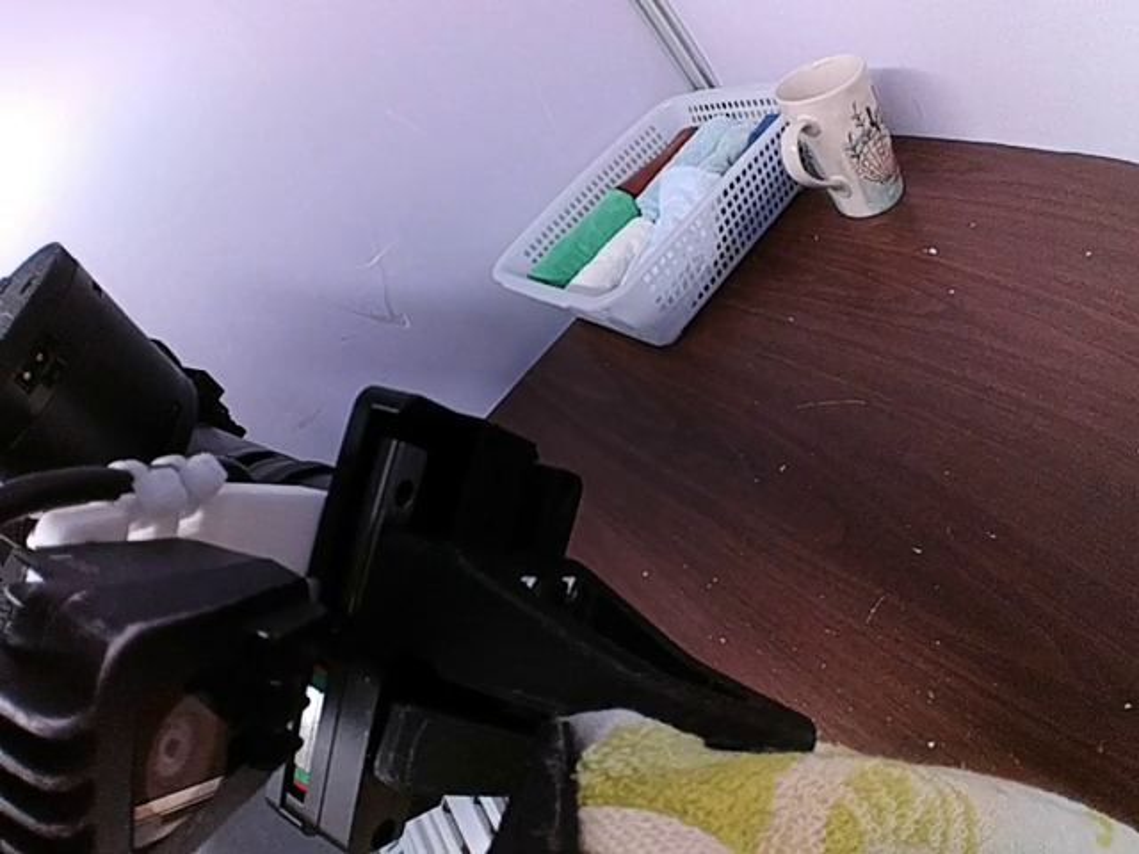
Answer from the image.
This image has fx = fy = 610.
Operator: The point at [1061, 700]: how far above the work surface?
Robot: It's 0.0 centimetres up.
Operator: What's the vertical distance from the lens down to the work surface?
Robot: The camera is at 34.6 centimetres.
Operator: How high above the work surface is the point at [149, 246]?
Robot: It's 41.3 centimetres up.
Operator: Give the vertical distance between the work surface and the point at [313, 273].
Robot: Its height is 25.1 centimetres.
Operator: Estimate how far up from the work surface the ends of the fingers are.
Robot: The tips are 26.0 centimetres up.
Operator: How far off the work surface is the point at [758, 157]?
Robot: It's 8.9 centimetres up.
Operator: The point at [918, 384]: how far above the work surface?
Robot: It's 0.0 centimetres up.
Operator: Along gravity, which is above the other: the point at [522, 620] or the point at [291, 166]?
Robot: The point at [291, 166] is higher.
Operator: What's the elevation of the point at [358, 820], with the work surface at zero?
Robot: It's 27.0 centimetres up.
